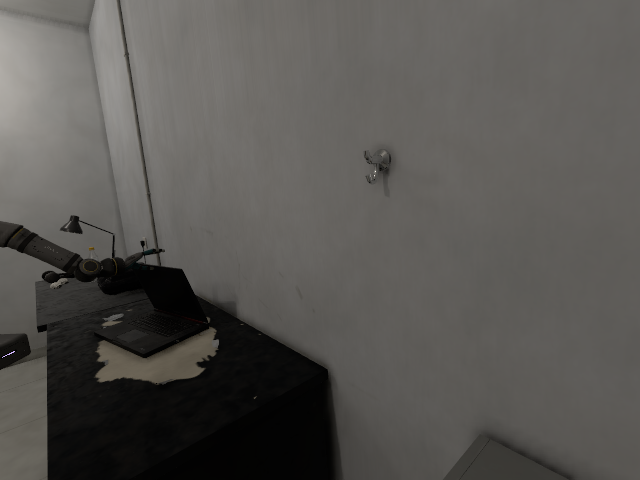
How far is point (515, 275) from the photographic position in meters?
0.496

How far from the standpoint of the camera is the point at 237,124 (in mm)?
1082

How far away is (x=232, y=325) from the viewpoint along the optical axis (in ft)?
4.125

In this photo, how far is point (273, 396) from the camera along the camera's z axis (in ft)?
2.623

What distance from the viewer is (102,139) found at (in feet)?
9.654

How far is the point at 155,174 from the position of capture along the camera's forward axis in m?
1.937

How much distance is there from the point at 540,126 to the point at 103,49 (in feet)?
10.347

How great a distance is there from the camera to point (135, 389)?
0.874 m

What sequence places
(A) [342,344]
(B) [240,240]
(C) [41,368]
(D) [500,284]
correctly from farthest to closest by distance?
(C) [41,368]
(B) [240,240]
(A) [342,344]
(D) [500,284]

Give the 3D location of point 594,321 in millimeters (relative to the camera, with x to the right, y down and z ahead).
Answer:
(370, 110, 431)

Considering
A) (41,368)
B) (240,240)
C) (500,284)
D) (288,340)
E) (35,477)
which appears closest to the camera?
(500,284)

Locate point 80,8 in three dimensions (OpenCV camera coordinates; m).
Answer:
(-1.892, -1.829, 2.526)

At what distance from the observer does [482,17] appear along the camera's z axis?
18.71 inches

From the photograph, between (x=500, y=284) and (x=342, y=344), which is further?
(x=342, y=344)

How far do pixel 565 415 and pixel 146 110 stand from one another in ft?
7.247

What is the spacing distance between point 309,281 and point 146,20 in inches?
65.12

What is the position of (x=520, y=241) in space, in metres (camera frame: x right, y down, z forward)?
(0.303, 0.002, 0.484)

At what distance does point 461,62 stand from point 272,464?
97.1 centimetres

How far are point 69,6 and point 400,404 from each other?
3.531 metres

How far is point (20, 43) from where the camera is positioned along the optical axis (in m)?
2.550

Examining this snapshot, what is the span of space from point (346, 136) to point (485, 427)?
24.91 inches

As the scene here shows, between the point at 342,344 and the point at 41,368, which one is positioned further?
the point at 41,368

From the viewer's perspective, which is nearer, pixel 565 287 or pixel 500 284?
pixel 565 287
